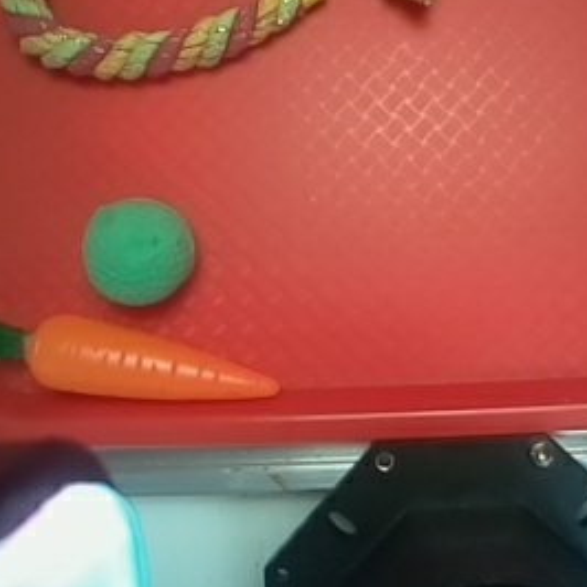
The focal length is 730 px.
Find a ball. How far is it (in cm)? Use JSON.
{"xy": [137, 252], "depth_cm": 24.6}
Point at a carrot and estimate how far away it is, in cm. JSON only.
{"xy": [135, 358], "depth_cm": 25.9}
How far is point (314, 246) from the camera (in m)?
0.287
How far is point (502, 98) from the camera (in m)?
0.293
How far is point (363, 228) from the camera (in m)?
0.288
